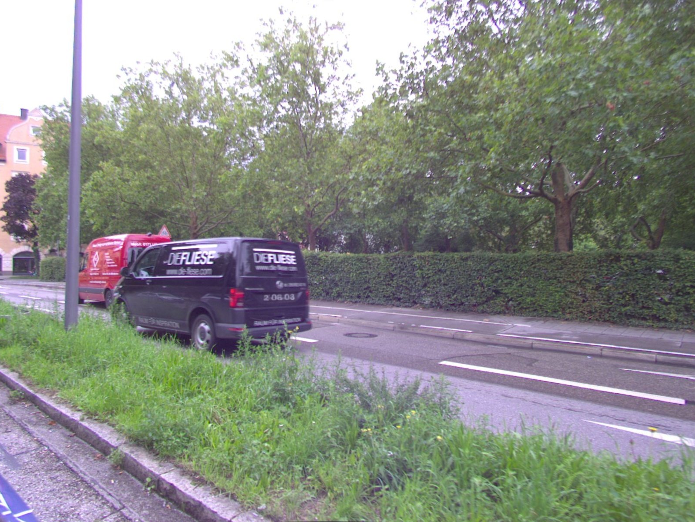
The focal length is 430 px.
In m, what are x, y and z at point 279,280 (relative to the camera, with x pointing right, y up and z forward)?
(-0.99, -0.27, 6.19)

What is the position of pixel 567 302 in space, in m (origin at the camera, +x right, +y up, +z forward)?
(5.83, -1.08, 11.78)

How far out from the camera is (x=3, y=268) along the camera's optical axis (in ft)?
193

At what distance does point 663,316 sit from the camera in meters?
10.8

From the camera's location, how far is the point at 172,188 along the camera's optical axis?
2900 centimetres

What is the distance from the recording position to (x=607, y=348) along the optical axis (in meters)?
8.32

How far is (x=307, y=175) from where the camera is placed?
62.0 feet

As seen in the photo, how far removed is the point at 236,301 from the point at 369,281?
9908 millimetres

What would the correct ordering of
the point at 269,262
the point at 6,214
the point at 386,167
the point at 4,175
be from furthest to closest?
the point at 4,175 > the point at 6,214 > the point at 386,167 > the point at 269,262

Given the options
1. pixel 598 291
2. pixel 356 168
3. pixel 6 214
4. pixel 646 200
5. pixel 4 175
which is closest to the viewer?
pixel 598 291

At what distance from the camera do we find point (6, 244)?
59192 millimetres

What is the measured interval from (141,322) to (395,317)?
6921 mm

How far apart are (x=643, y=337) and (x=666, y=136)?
175 inches

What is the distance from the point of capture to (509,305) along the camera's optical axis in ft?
42.4

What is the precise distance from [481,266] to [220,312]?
886 centimetres

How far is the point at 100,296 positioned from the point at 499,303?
43.8 feet

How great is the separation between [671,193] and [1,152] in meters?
77.0

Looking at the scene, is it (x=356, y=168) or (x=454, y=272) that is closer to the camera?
(x=454, y=272)

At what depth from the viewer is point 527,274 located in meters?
12.4

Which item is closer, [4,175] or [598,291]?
[598,291]

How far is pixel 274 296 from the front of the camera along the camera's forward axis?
20.5 ft

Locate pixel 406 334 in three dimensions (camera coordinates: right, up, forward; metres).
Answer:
(1.43, -1.74, 10.64)

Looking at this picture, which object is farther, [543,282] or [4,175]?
[4,175]
